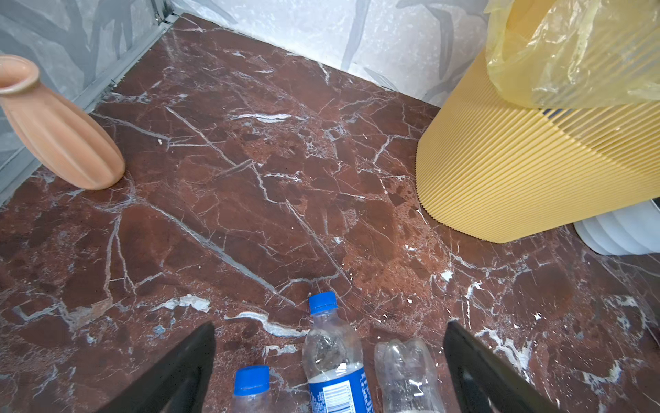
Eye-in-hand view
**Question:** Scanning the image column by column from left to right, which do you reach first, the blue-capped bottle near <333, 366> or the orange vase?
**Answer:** the orange vase

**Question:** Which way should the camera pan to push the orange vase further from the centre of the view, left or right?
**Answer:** right

